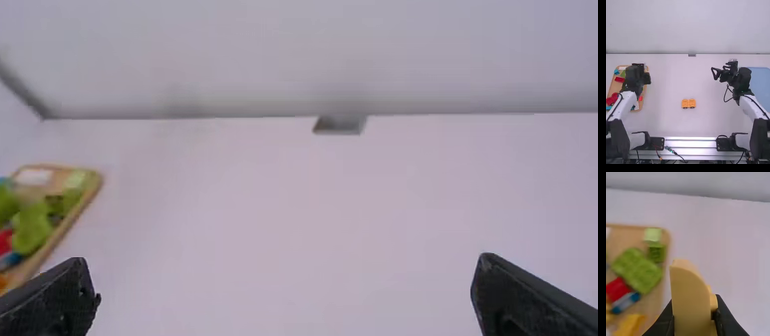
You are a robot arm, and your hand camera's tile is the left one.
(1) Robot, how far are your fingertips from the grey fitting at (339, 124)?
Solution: Roughly 40.0 centimetres.
